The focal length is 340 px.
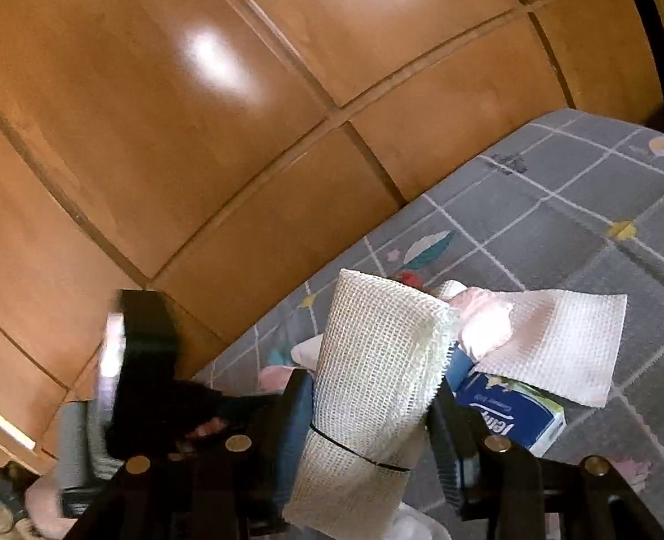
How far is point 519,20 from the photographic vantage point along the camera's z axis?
39.0cm

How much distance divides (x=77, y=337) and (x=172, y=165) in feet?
1.250

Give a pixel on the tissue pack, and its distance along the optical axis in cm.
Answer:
(519, 415), 16.8 cm

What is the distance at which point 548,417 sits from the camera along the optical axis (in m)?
0.154

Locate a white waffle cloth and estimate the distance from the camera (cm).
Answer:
(564, 342), 18.9 cm

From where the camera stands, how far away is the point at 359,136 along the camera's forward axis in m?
0.460

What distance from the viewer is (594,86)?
45.0 centimetres

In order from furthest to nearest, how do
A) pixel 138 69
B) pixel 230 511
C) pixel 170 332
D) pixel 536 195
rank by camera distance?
pixel 138 69 → pixel 536 195 → pixel 170 332 → pixel 230 511

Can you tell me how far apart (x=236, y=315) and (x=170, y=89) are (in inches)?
14.35

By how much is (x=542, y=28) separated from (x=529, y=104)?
0.502 feet

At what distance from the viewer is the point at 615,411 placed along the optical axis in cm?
14.2

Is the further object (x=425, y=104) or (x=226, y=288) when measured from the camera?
(x=226, y=288)

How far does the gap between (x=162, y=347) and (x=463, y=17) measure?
55.3 centimetres

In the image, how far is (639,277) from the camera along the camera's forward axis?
18.3cm

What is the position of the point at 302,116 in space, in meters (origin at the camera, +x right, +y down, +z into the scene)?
(-0.043, -0.208, 0.435)

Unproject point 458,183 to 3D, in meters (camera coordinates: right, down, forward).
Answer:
(0.171, -0.121, 0.438)

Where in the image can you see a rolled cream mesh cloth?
(374, 382)

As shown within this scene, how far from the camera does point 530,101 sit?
460 mm

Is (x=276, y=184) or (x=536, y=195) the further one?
(x=276, y=184)

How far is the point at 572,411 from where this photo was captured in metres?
0.165
